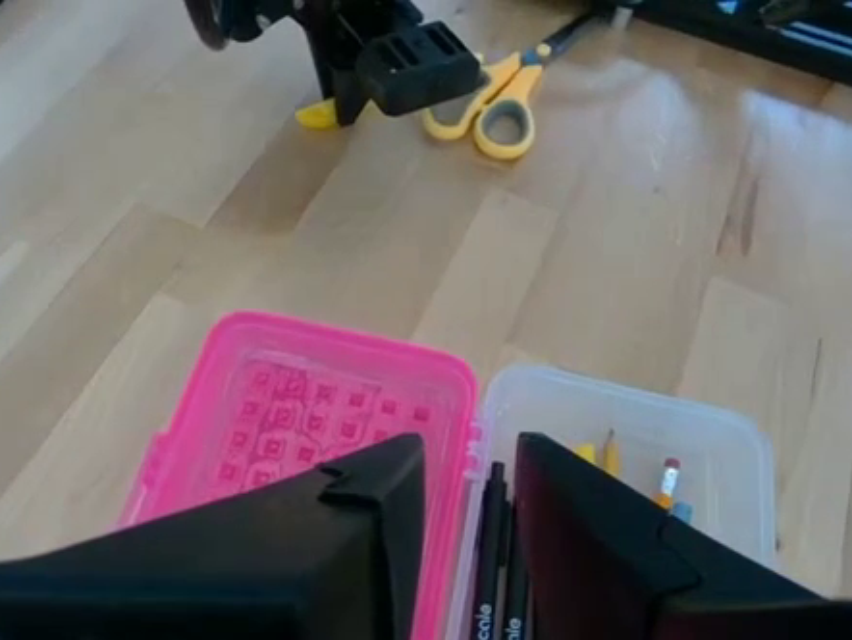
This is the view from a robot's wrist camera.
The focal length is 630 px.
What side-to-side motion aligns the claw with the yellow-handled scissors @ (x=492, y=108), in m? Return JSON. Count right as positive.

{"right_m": 0.054}

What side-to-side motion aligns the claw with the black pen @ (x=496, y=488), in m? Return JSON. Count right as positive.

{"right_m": 0.038}

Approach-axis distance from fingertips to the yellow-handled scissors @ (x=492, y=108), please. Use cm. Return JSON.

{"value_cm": 34.3}

